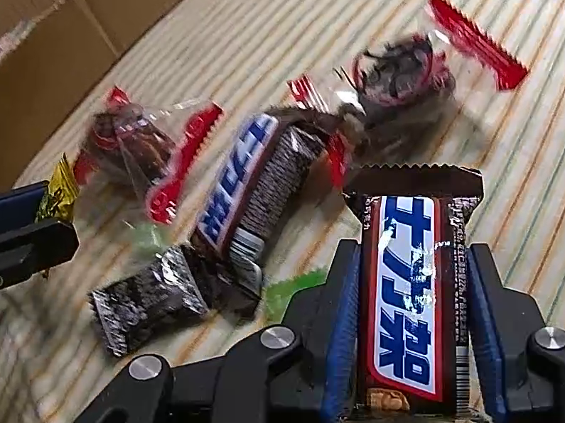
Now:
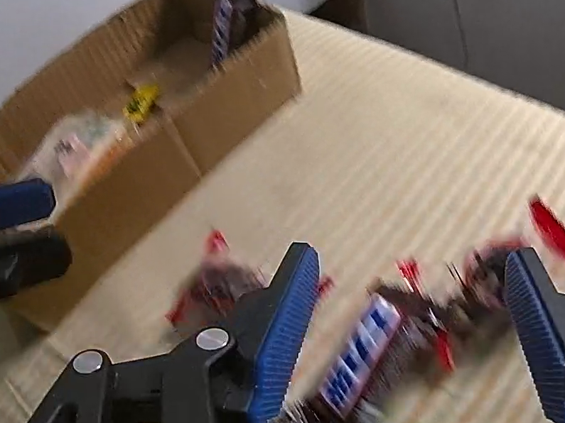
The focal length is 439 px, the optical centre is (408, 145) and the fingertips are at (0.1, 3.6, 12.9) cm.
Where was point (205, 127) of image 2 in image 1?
[114, 0]
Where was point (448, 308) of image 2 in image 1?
[340, 116]
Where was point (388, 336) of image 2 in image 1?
[265, 145]
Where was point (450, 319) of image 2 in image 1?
[343, 130]
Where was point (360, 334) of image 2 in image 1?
[239, 153]
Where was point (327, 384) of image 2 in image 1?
[204, 215]
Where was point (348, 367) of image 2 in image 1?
[226, 191]
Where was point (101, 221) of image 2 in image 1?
[15, 98]
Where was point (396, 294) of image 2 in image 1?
[283, 111]
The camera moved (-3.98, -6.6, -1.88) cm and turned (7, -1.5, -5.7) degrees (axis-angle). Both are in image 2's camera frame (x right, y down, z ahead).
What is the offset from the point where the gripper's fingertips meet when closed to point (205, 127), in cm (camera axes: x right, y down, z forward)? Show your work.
Same point in image 1: (114, 0)
Lens distortion: too large to triangulate
Depth ≈ 23.8 cm
Right of the camera ≈ -12.0 cm
Down from the camera ≈ -1.1 cm
From the fingertips = (right, down, depth) − fingertips = (-12.0, -1.1, 23.8) − (0.1, 3.6, 12.9) = (-12.1, -4.7, 10.9) cm
Between the fingers? no
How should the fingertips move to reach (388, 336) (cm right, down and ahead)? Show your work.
Same point in image 1: (265, 145)
Lens distortion: too large to triangulate
Depth ≈ 17.1 cm
Right of the camera ≈ -0.8 cm
Down from the camera ≈ 8.0 cm
From the fingertips = (right, down, depth) − fingertips = (-0.8, 8.0, 17.1) − (0.1, 3.6, 12.9) = (-0.9, 4.4, 4.2) cm
Between the fingers? no
